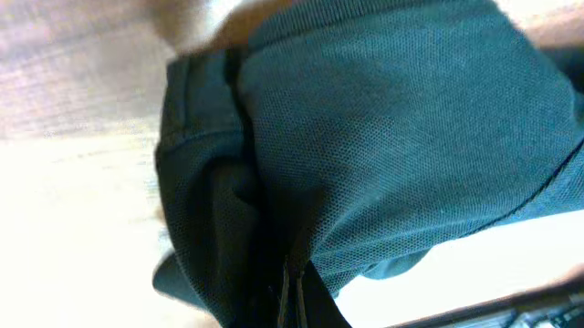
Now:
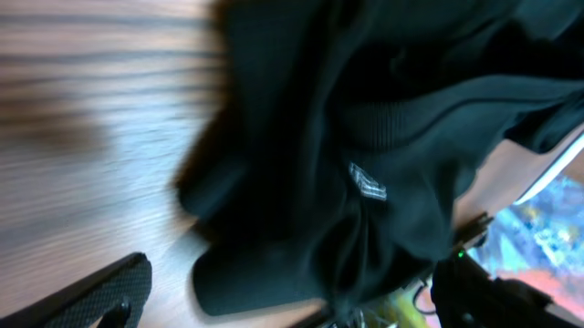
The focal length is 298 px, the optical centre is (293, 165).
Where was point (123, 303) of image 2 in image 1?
on the gripper
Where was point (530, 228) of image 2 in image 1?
out of view
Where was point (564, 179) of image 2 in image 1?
out of view
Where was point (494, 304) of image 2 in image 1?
on the gripper
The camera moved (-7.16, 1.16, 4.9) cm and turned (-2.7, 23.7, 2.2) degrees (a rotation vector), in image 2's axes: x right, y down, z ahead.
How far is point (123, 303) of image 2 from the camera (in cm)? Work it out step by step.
In image 1: it moves with the camera, so can't triangulate
Depth: about 8.1 cm
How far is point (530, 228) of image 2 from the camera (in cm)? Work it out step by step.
In image 1: out of view, so can't triangulate
Depth: about 83.5 cm
